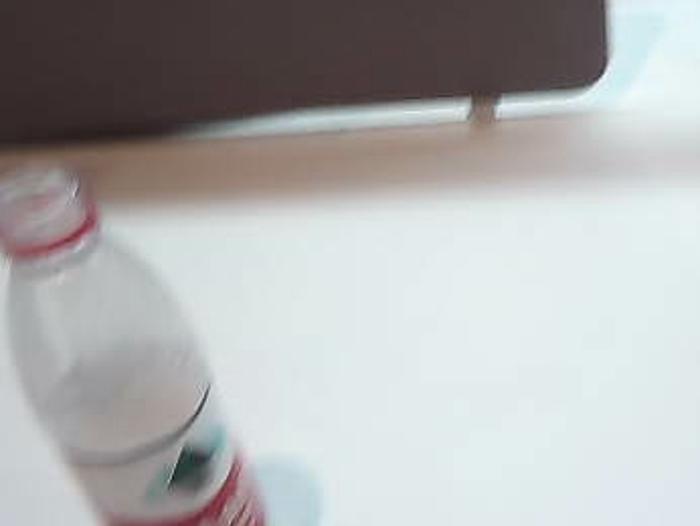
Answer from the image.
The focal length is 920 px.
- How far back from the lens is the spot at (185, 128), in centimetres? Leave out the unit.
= 80.8
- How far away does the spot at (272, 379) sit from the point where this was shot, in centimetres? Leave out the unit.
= 54.3
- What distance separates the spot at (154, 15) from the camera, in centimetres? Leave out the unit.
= 69.9
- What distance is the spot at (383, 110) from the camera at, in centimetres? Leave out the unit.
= 77.2
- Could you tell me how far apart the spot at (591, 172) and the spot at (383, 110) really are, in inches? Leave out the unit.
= 7.9
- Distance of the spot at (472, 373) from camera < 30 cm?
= no
